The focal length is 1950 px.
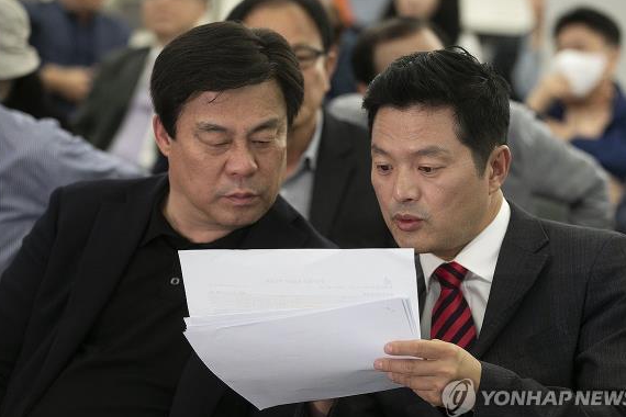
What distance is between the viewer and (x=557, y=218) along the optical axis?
6112 millimetres

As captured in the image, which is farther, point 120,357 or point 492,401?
point 120,357

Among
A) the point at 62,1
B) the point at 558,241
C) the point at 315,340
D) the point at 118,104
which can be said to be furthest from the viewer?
the point at 62,1

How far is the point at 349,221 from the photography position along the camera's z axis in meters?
5.58

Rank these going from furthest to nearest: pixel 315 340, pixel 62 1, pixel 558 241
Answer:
1. pixel 62 1
2. pixel 558 241
3. pixel 315 340

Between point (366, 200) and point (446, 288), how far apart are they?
167 centimetres

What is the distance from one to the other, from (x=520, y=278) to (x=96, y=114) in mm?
5378

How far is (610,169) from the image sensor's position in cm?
863

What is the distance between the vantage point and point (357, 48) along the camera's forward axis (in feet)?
24.3

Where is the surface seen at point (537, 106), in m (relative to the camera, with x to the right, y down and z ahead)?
(1.08, -0.49, 9.33)

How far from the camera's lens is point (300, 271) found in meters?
3.56

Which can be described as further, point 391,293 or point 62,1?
point 62,1

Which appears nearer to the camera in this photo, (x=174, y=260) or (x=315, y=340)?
(x=315, y=340)

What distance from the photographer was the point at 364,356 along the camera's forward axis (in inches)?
131

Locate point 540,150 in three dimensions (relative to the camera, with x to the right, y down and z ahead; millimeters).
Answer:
(743, -188, 6342)

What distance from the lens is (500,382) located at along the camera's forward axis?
11.3ft

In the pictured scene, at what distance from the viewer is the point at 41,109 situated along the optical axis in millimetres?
7073

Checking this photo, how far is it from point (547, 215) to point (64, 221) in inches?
80.3

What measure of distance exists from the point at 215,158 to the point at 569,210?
7.96 feet

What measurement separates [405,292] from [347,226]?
6.91 ft

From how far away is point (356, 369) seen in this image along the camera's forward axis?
11.1ft

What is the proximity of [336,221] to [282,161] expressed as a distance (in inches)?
46.2

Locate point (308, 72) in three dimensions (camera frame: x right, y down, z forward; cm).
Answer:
(-2, -41, 593)
